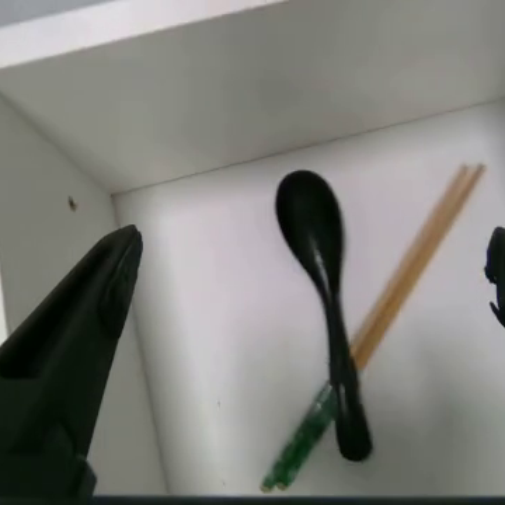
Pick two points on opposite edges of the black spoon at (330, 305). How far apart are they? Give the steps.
Actual span ≈ 17.4 cm
Opposite edges: (297, 171), (368, 454)
Span in the image = sqrt((368 - 297)^2 + (454 - 171)^2) = 292 px
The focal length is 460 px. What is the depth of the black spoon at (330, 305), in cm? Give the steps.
Depth = focal length * actual span / span in the image = 460 * 17.4 / 292 = 27.4 cm
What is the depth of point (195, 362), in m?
0.29
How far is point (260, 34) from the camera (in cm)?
20.8
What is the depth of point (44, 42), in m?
0.19
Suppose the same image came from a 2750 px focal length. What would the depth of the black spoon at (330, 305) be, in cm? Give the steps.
Depth = focal length * actual span / span in the image = 2750 * 17.4 / 292 = 163.9 cm
